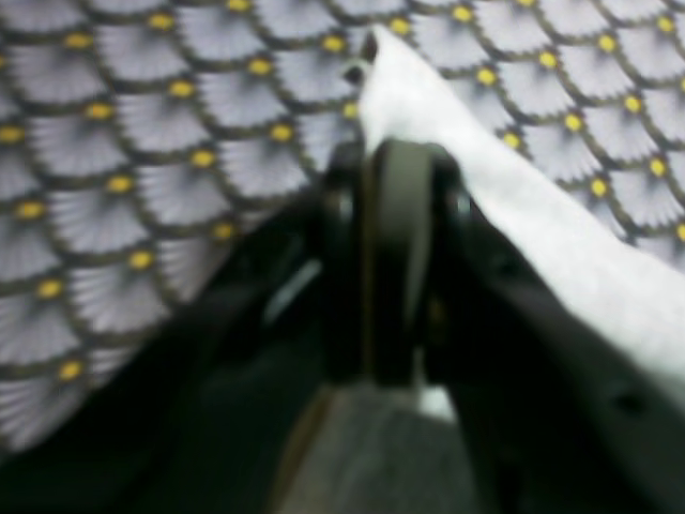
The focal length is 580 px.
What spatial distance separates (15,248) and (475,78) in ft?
0.569

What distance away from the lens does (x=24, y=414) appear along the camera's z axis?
189mm

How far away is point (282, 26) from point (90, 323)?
0.408 feet

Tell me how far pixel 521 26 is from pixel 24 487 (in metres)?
0.228

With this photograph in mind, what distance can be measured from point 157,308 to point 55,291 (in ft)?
0.108

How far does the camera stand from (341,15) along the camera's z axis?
0.714 feet

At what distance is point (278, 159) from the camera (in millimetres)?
208

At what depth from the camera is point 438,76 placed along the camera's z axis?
0.217 m

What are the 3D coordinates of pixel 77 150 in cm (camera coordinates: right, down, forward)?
(-9.0, -3.7, 20.2)

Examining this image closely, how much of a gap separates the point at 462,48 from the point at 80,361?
0.577 ft

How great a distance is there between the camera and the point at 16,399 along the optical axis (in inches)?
7.47

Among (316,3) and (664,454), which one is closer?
(664,454)

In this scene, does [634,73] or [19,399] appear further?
[634,73]

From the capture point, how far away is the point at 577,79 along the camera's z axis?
0.224 m

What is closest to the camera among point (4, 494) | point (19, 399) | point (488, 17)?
point (4, 494)

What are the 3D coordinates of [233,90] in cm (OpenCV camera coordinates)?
(-3.9, -6.1, 21.0)

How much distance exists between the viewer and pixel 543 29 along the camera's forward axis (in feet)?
0.740

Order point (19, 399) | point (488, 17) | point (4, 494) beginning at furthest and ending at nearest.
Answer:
point (488, 17), point (19, 399), point (4, 494)

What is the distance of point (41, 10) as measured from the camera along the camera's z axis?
8.18 inches

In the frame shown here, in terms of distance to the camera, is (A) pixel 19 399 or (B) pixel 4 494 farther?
(A) pixel 19 399

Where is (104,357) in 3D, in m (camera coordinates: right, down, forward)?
(-0.076, 0.032, 0.194)

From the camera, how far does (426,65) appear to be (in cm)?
21.6
